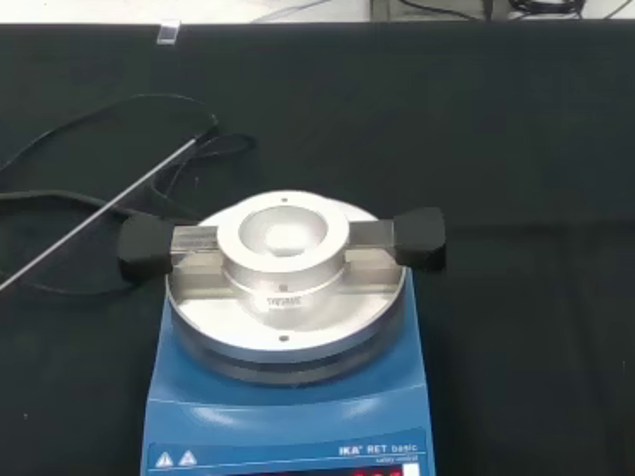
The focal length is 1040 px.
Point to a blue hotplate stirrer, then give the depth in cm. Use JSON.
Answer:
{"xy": [290, 449], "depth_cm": 56.7}

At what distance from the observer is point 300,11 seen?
269.5cm

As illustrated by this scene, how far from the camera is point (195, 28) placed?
1.064 m

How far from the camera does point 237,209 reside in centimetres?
63.5

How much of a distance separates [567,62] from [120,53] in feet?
1.400

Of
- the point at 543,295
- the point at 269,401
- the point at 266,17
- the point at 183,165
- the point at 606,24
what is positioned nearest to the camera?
the point at 269,401

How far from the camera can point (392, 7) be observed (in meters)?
2.579

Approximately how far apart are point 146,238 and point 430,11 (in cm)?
204.8

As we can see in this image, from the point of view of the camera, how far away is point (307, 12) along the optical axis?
2686 mm

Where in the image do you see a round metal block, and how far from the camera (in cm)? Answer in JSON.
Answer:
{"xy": [283, 267], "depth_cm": 58.7}

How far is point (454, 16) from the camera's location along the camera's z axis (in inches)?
100.04

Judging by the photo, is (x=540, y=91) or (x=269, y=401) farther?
(x=540, y=91)

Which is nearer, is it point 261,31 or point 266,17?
point 261,31

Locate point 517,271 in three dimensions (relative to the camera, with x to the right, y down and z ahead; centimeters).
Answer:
(14.7, 2.4, 75.7)

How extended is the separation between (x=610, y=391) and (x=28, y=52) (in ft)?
2.156

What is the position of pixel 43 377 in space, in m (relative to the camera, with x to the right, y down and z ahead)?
(-0.177, 0.091, 0.696)

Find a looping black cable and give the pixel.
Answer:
(40, 194)

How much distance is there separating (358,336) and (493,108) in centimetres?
40.5

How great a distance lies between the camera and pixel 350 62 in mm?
1003

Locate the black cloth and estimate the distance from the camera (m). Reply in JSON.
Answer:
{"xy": [620, 201], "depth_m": 0.818}

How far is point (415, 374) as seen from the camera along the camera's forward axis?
0.598 metres
